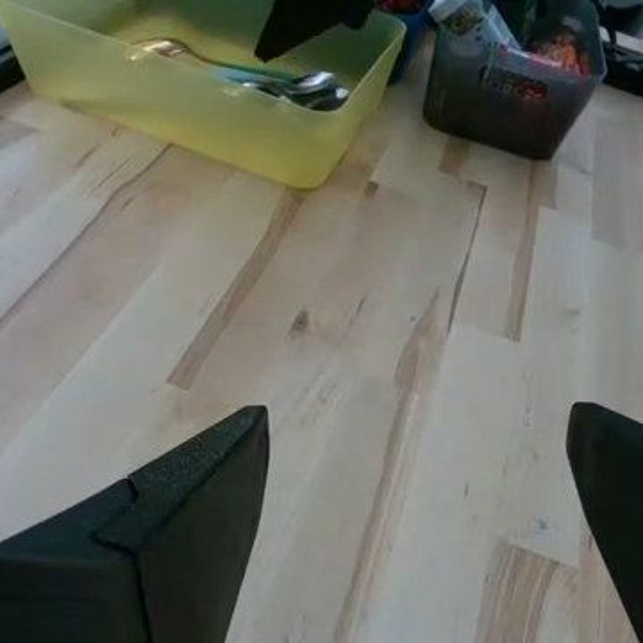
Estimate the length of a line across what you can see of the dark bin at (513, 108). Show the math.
Physical size: about 12.9 cm
Edges: (434, 56), (594, 87)
Apparent size = sqrt((594 - 434)^2 + (87 - 56)^2) = 163 px
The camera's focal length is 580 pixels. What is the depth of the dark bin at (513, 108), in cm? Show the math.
Depth = focal length * physical size / apparent size = 580 * 12.9 / 163 = 45.9 cm
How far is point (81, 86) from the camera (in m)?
0.403
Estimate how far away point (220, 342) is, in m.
0.313
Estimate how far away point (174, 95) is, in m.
0.384
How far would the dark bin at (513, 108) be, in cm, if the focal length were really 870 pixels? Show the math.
Depth = focal length * physical size / apparent size = 870 * 12.9 / 163 = 68.9 cm
